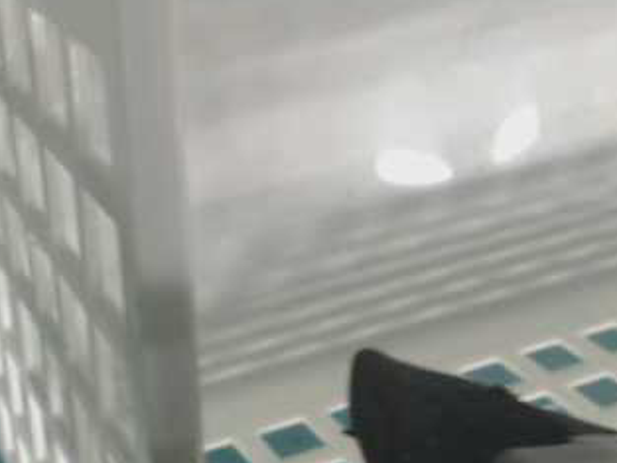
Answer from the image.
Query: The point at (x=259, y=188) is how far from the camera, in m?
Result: 0.227 m
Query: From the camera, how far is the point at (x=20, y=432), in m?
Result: 0.191 m
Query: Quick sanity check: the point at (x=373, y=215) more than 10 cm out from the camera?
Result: yes
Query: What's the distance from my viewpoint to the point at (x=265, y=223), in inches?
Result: 9.1 in
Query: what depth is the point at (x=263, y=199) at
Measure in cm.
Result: 22.8 cm
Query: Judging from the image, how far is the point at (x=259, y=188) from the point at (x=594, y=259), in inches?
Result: 3.4 in
